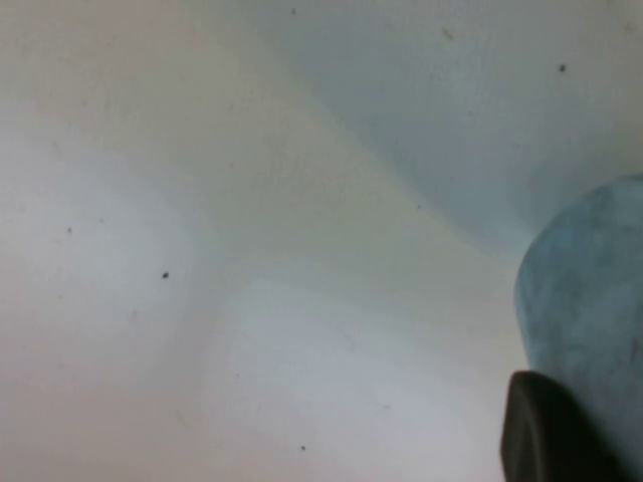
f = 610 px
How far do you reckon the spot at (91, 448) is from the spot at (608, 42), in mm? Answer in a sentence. The distance separating the spot at (91, 448) and the spot at (608, 42) is roughly 216 mm.
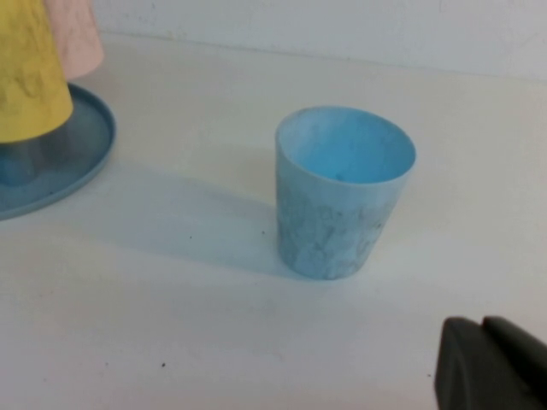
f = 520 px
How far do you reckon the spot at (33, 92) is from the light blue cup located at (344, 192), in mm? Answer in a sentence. The distance separating the spot at (33, 92) and the light blue cup located at (344, 192) is roughly 184 mm.
